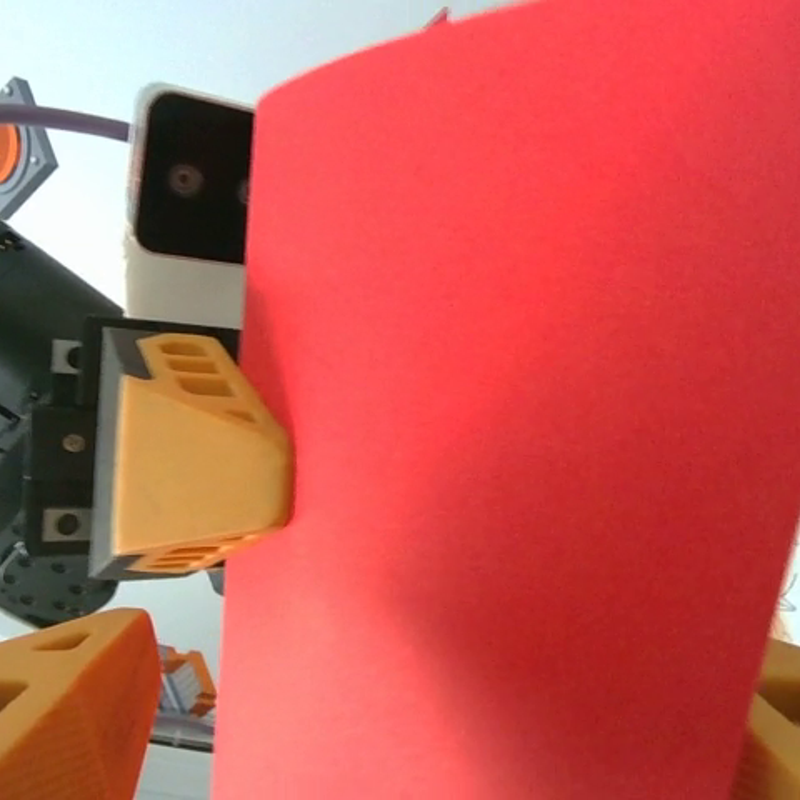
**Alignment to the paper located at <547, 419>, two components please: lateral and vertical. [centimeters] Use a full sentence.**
The sideways and vertical offset from the gripper's axis to the paper located at <547, 419> is 1.6 cm to the right and 4.0 cm up.

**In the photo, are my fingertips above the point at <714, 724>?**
Yes.

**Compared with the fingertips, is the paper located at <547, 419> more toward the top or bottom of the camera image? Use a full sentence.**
The paper located at <547, 419> is closer to the top edge than the fingertips.

